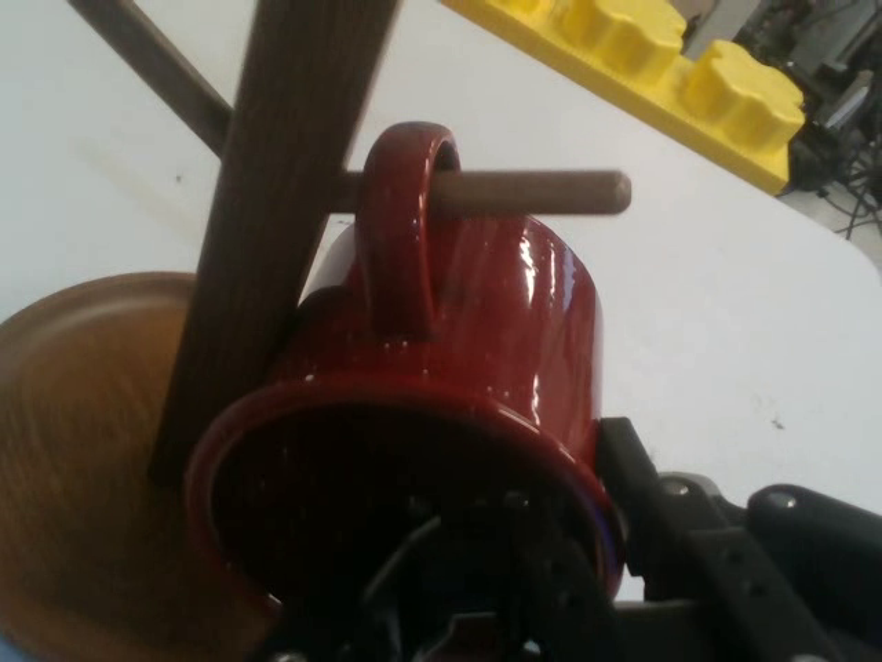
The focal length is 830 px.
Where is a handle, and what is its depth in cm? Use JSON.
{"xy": [401, 228], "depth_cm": 13.6}
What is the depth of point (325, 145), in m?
0.156
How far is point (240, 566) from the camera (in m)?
0.177
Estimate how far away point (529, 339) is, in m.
0.159
